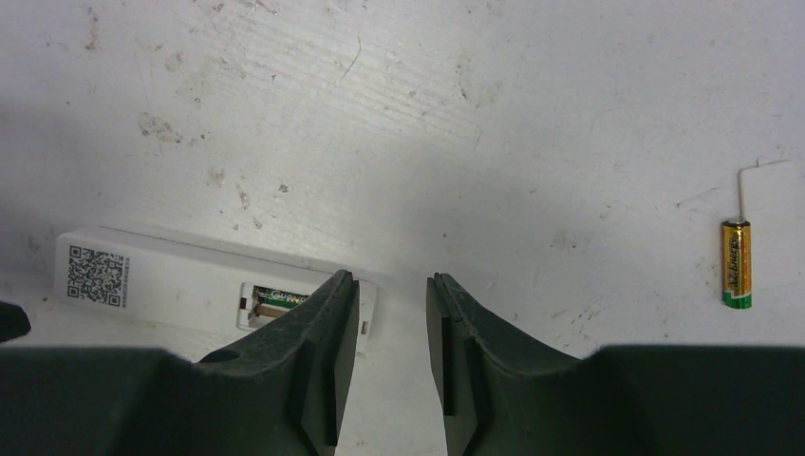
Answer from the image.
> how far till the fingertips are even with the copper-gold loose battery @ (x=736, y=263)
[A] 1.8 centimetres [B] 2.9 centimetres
B
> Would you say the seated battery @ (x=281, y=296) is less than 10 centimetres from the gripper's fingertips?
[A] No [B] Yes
B
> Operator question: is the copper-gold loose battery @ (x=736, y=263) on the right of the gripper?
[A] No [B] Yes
B
